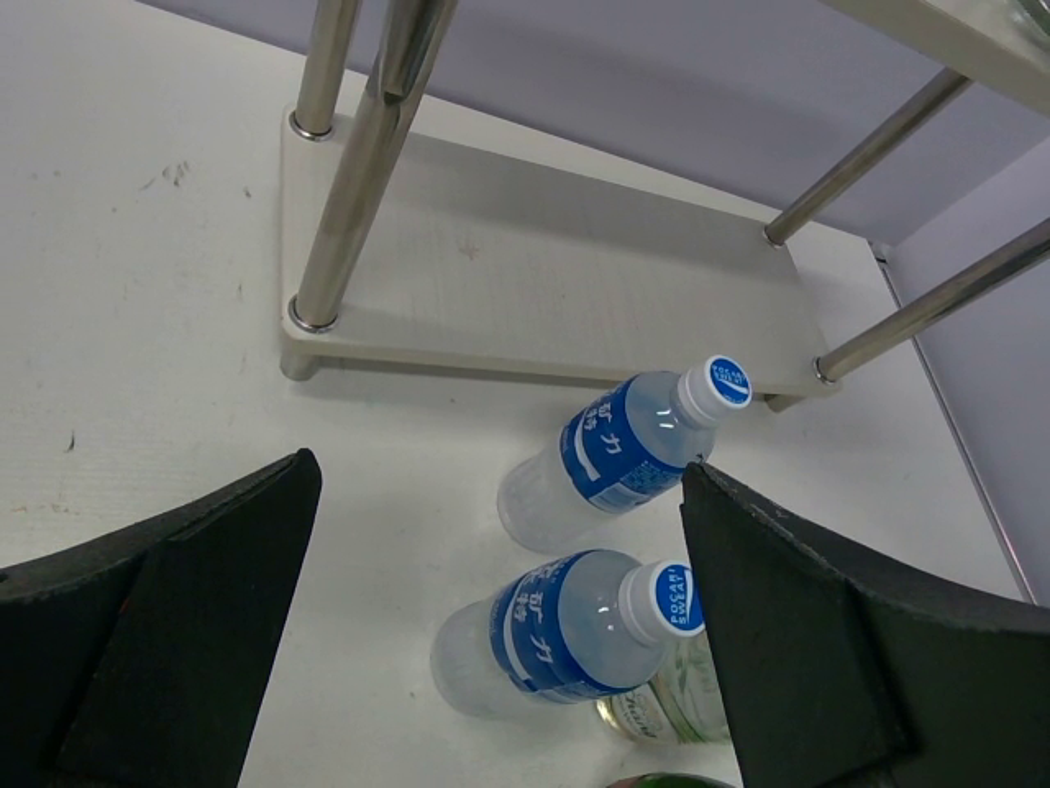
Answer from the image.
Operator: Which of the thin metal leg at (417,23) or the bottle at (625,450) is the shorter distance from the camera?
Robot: thin metal leg
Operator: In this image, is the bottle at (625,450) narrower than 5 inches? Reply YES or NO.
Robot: YES.
